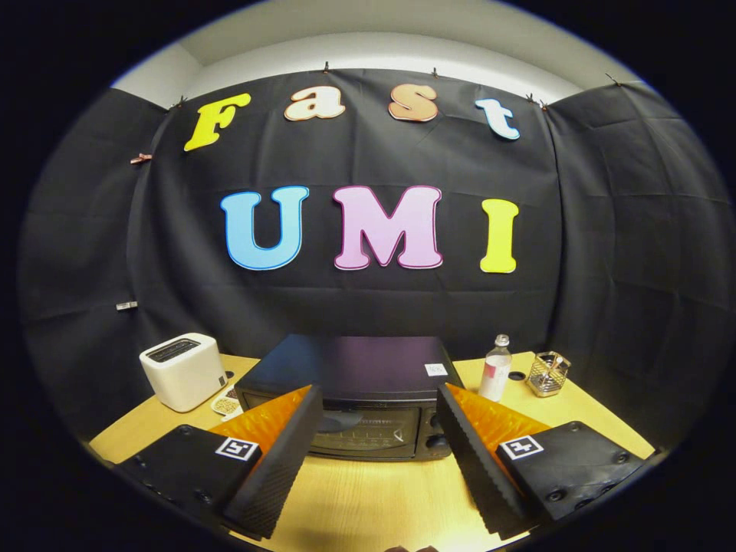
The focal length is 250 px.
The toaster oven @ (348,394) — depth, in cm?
29.1 cm.
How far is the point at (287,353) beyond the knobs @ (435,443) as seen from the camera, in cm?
15.1 cm.
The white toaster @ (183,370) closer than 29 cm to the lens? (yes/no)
No.
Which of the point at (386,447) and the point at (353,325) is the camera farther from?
The point at (353,325).
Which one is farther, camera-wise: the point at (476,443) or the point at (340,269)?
The point at (340,269).
